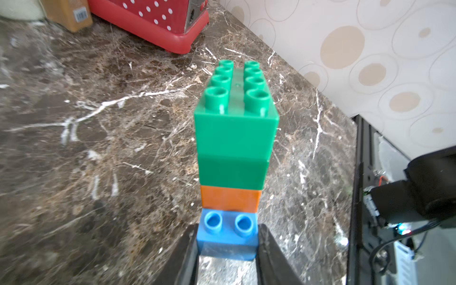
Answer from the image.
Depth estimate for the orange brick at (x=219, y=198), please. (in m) Roughly 0.08 metres.
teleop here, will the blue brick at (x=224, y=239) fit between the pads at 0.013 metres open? No
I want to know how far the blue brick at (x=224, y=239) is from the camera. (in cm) 8 centimetres, roughly.
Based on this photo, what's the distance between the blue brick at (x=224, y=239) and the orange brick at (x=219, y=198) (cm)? roughly 2 centimetres
